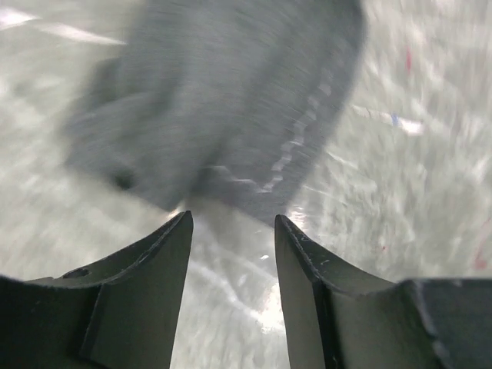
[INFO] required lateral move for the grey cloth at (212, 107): left
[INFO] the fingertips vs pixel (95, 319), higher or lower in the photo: higher
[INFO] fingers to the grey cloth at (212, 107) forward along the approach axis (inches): 3.8
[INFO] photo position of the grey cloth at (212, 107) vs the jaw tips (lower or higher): higher
